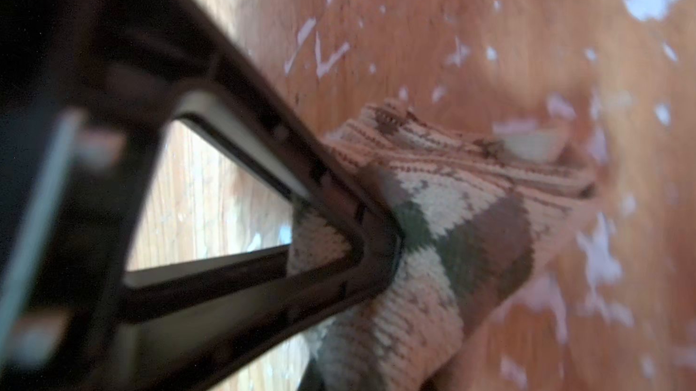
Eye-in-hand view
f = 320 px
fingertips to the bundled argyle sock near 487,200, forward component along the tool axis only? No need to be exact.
~1 cm
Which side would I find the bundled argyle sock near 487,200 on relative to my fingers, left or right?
right
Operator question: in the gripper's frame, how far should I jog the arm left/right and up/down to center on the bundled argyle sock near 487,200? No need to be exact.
right 3 cm, up 4 cm
